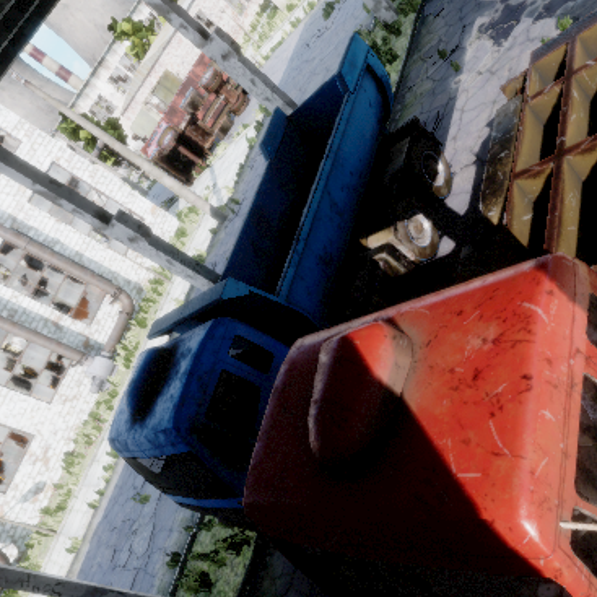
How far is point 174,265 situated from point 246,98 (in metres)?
25.1

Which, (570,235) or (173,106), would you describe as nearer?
(570,235)

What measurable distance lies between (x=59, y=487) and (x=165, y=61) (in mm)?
37316

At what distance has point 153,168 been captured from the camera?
2376 centimetres

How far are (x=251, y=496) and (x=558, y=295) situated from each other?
9.34 feet

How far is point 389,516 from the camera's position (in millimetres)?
2871

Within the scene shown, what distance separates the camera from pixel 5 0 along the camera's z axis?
10352mm

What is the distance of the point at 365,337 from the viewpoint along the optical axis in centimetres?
346

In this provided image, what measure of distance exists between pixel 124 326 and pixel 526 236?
25.3 m

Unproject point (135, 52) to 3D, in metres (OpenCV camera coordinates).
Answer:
(-17.37, -26.44, 65.11)

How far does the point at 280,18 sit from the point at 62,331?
85.0 feet

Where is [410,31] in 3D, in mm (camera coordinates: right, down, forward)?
(3713, -8354, 17720)

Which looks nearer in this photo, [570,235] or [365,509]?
[365,509]

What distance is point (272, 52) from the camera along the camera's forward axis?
37070 mm

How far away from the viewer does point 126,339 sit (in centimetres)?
2964

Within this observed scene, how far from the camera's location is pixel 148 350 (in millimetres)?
7795

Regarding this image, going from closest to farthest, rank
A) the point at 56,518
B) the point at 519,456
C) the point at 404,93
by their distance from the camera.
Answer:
1. the point at 519,456
2. the point at 404,93
3. the point at 56,518

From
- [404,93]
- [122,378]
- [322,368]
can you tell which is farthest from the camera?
[122,378]

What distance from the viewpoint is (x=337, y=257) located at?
30.5 ft

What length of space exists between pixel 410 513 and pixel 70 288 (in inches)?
1884

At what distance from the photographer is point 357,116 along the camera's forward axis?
10.0 meters

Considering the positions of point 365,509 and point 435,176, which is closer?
point 365,509

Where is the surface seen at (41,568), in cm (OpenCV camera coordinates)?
(-1003, 1072, 2055)
